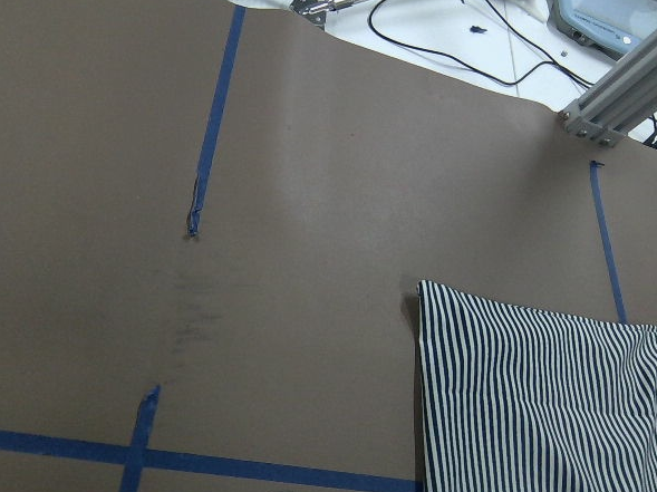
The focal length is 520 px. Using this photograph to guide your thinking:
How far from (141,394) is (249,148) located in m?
0.21

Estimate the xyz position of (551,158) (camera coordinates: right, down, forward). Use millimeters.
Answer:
(234, -91, 547)

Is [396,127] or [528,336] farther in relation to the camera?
[396,127]

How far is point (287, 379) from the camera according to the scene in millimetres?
352

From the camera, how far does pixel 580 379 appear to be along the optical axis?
0.44 meters

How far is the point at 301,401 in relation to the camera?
1.148 feet

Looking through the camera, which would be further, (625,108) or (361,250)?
(625,108)

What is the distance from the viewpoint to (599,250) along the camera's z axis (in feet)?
1.68

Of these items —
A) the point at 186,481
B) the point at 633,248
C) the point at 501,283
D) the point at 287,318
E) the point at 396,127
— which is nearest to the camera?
the point at 186,481

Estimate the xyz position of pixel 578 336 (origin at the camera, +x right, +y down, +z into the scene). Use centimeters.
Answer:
(21.5, 7.8, 45.1)

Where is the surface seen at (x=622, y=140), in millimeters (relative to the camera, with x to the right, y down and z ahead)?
(340, -122, 603)

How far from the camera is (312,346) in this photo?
1.212 feet

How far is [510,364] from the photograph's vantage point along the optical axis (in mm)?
414

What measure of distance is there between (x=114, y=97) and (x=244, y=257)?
0.16 metres

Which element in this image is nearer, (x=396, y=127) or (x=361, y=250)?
(x=361, y=250)

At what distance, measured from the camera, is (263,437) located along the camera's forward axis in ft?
1.09

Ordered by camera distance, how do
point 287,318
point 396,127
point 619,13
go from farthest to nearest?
1. point 619,13
2. point 396,127
3. point 287,318

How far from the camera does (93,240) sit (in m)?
0.35

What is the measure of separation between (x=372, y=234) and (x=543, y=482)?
224mm

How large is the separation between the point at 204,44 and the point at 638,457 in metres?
0.50

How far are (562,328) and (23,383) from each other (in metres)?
0.41

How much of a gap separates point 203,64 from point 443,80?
0.816ft

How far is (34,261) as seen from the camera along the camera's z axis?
32.9 centimetres
